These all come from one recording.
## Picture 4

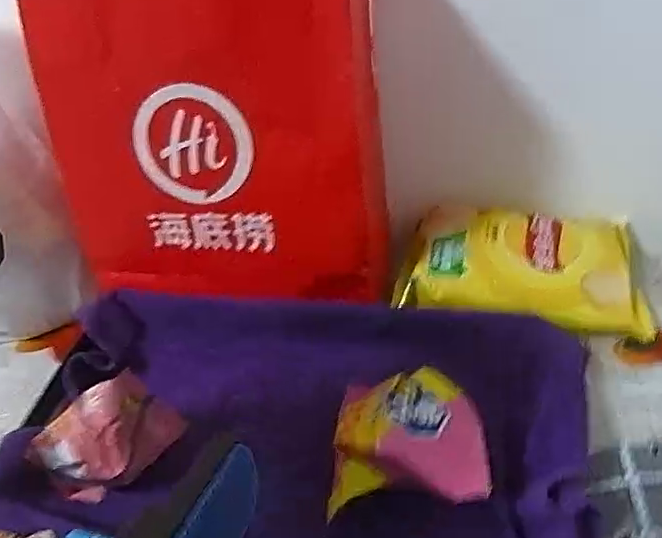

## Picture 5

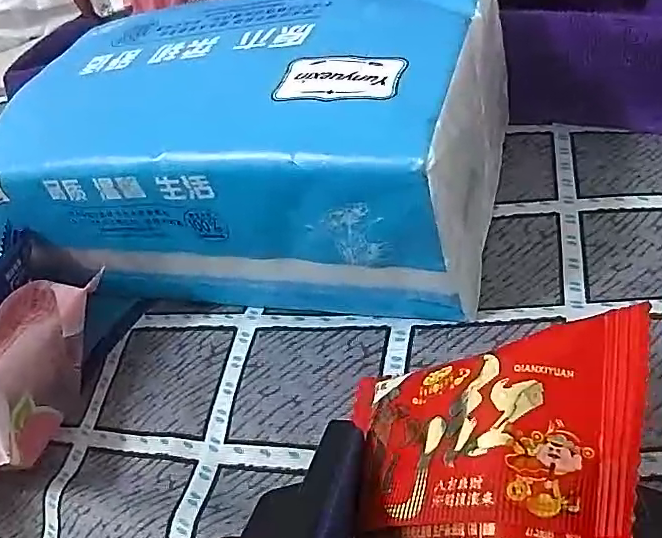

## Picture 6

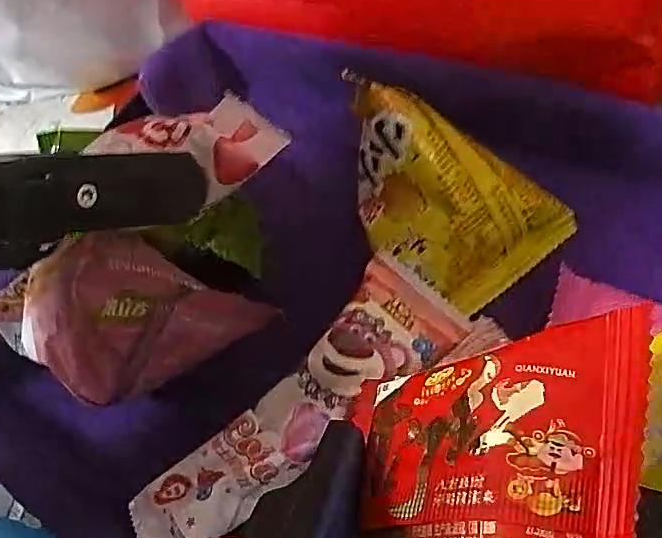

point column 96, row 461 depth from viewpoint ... 204 mm.
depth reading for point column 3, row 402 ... 209 mm.
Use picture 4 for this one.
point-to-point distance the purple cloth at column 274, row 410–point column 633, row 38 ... 368 mm.
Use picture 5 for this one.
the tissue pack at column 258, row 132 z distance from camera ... 125 mm.
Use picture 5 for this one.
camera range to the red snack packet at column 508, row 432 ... 88 mm.
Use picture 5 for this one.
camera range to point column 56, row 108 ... 164 mm.
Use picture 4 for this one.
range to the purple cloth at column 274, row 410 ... 396 mm.
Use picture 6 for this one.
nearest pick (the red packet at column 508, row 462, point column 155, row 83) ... The red packet at column 508, row 462.
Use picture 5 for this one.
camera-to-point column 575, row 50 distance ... 166 mm.
